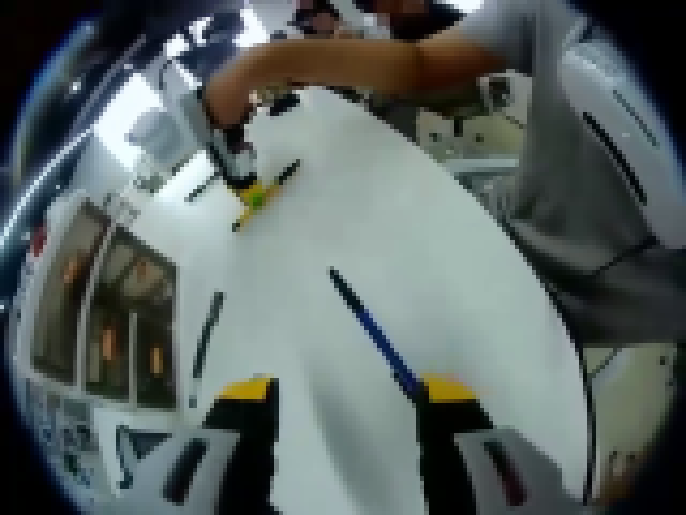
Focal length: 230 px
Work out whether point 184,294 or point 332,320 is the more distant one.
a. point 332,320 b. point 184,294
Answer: b
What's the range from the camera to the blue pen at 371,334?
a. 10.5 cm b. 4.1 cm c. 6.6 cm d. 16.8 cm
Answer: d
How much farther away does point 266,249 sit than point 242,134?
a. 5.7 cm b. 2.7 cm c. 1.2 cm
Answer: a
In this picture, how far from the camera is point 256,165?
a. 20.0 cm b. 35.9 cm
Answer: b
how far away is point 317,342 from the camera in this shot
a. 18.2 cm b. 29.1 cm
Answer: a
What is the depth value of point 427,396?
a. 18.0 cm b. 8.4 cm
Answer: b
